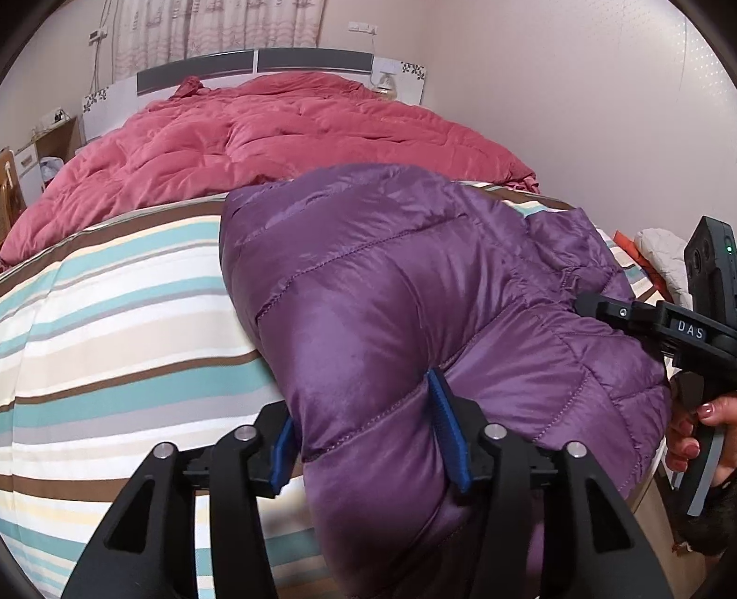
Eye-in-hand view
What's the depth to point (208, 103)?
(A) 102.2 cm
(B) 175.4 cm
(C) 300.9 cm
(A) 102.2 cm
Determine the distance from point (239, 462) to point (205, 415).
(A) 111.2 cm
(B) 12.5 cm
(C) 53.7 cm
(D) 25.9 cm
(B) 12.5 cm
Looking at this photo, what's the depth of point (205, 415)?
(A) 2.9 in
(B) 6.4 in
(B) 6.4 in
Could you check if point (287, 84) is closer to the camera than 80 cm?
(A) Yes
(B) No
(B) No
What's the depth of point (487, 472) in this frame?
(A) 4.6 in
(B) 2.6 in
(B) 2.6 in
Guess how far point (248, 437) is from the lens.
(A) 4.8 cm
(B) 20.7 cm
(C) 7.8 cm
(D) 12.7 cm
(C) 7.8 cm
